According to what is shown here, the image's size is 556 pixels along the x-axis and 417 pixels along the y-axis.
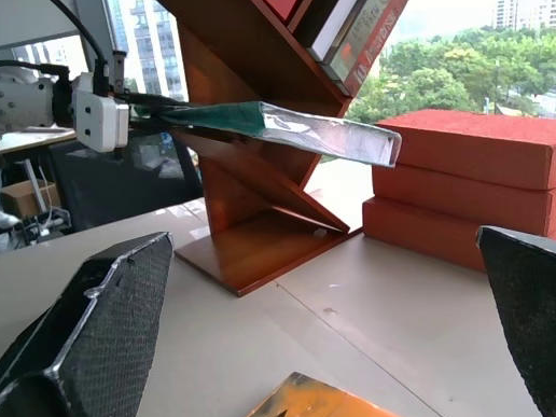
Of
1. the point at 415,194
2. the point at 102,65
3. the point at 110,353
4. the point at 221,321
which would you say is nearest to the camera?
the point at 110,353

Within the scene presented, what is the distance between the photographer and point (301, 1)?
0.435 meters

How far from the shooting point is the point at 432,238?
0.480 metres

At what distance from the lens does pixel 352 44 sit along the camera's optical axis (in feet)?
1.557

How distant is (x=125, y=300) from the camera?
2.95 inches

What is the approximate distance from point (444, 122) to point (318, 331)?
0.283 meters

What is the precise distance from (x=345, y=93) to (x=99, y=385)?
47.9 cm

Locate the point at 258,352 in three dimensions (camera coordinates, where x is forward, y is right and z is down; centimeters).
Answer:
(38.2, -1.8, 12.9)

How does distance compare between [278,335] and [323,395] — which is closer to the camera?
[323,395]

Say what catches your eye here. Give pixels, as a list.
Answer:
- book (290, 127)

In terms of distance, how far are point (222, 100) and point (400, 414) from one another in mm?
444

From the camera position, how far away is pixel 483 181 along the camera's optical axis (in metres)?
0.432

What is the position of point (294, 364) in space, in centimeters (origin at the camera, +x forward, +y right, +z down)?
(36.3, 1.4, 13.3)

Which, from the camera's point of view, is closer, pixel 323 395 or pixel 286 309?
pixel 323 395

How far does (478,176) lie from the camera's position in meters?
0.434

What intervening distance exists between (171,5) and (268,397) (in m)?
0.433

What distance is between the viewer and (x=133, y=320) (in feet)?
0.254

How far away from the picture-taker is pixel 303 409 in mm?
287
